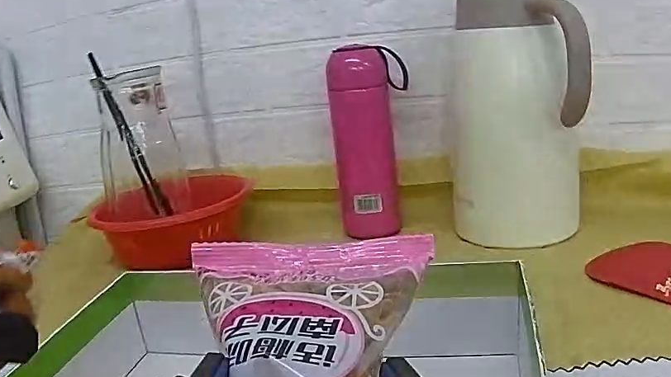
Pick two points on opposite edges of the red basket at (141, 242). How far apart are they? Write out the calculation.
True span ≈ 14.4 cm
Edges: (108, 241), (240, 209)
Apparent span = √((240 − 108)² + (241 − 209)²) = 136 px
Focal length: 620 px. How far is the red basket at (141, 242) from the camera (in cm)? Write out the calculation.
Depth = focal length × true span / apparent span = 620 × 14.4 / 136 = 65.6 cm
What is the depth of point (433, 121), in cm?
67.6
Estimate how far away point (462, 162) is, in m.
0.594
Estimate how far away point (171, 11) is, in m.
0.712
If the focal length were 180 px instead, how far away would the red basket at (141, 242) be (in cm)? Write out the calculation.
Depth = focal length × true span / apparent span = 180 × 14.4 / 136 = 19.1 cm
